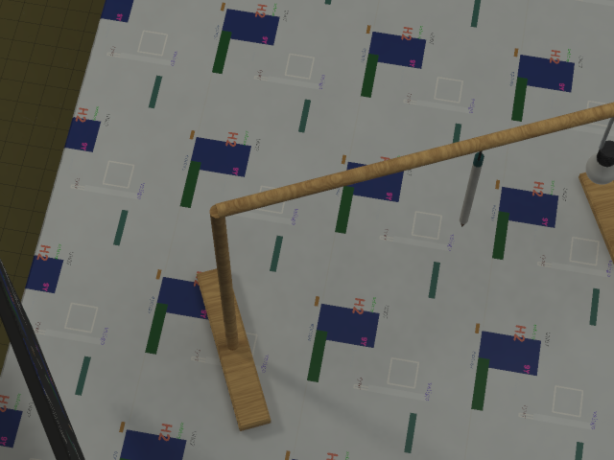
Prompt: Find the distance between the spot at 251,423 and the pen @ 471,189. I need it in feet. Roughly is fine. Just the number.
Response: 1

Prompt: Let me know the depth of the bulb @ 602,165. I need it in feet. Roughly is fine. Just the number.
Response: 4

Prompt: What's the distance from my viewpoint to the spot at 466,96? I need it in feet. Roughly is fine. Just the number.
Response: 5

Prompt: Distance, the spot at 466,96 to the bulb @ 602,165? I need it in feet. Roughly is fine. Just the number.
Response: 1

